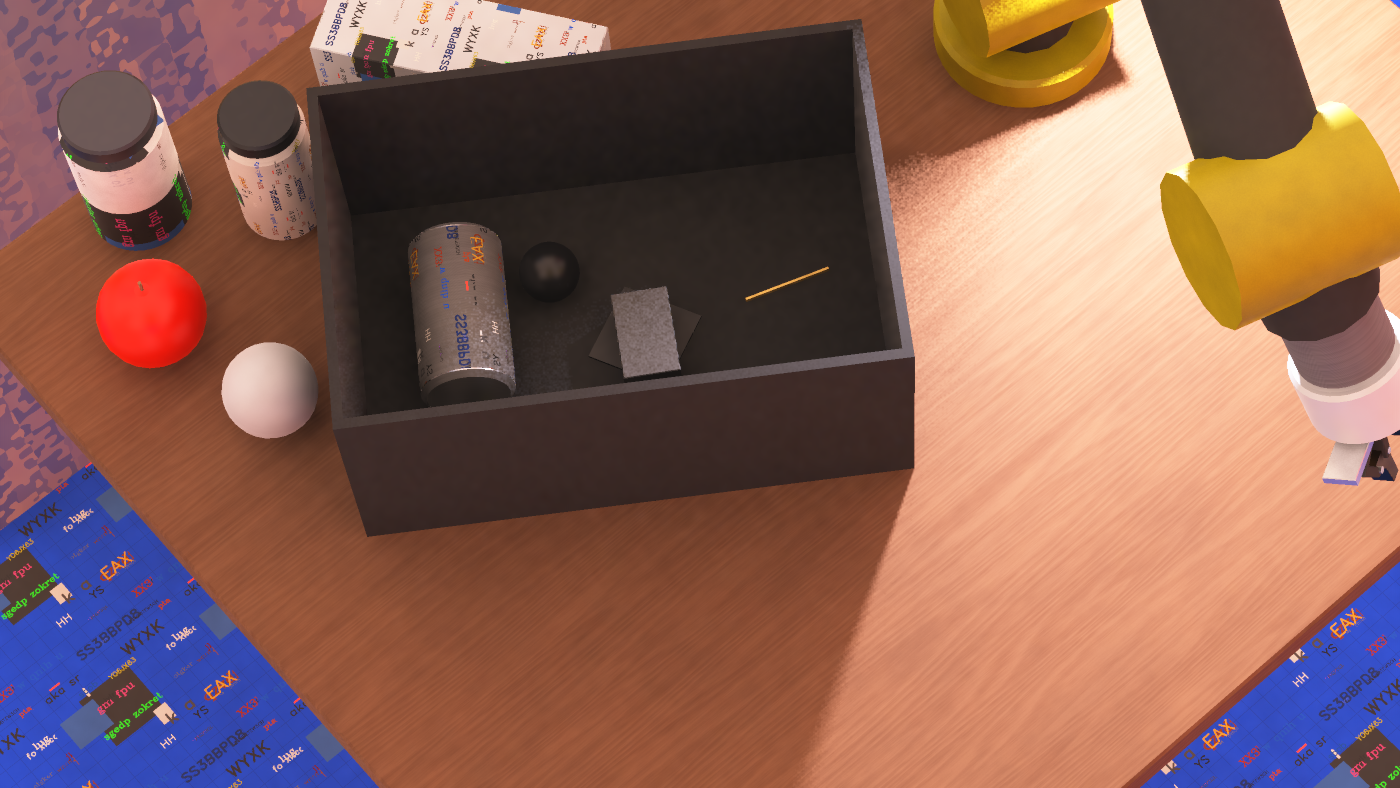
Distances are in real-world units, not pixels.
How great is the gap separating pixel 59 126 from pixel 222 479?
0.268m

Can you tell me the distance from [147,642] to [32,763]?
6.13 inches

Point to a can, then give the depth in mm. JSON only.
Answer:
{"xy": [461, 315], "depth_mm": 2529}

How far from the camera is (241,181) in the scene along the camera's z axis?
8.432ft

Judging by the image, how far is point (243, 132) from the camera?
8.302 feet

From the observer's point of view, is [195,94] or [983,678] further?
[195,94]

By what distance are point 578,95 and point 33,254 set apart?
42.5cm

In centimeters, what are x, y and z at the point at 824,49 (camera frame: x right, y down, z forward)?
(8.5, -23.6, 251.7)

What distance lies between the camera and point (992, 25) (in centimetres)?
256.1

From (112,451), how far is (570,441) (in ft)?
1.156

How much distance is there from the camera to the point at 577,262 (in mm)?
2588

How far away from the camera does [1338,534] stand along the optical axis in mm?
2499

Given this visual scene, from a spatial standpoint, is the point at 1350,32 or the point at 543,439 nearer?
the point at 543,439

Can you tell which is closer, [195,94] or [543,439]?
[543,439]

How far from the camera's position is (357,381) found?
8.295 feet

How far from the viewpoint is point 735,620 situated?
2493mm

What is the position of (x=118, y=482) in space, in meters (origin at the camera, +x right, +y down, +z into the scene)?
(-0.405, 0.062, 2.564)

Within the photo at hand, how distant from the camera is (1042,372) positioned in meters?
2.565
